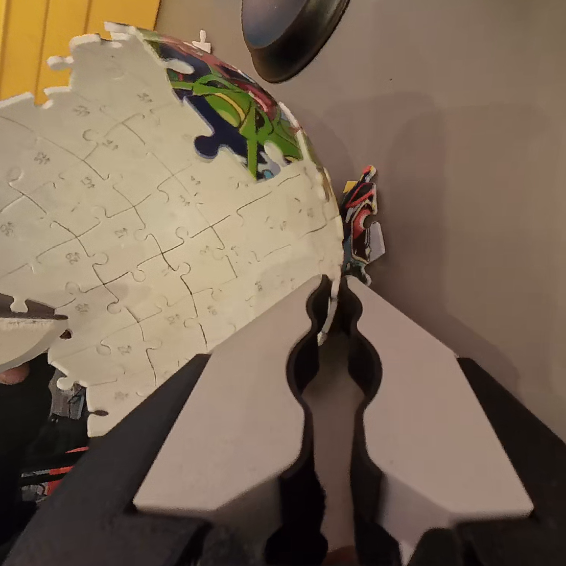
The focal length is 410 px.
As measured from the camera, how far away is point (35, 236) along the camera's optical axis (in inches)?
6.79

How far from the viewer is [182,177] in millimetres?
170

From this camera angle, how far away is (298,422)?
7.6 centimetres

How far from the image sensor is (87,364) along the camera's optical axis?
0.187m

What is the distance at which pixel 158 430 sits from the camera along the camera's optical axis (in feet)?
0.254

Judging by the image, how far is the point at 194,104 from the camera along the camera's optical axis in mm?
115

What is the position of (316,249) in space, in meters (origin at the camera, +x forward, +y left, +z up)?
(0.139, -0.012, 0.011)

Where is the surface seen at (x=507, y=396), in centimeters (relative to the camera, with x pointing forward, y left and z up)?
(7.8, -4.7, -2.4)

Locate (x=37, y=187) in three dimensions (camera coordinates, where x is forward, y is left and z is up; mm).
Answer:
(166, 87, 33)

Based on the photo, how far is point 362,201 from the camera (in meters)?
0.153

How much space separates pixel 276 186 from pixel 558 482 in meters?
0.101

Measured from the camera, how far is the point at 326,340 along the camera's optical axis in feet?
0.546

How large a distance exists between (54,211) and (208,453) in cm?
13.5

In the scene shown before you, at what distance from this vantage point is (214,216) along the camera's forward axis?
0.175m
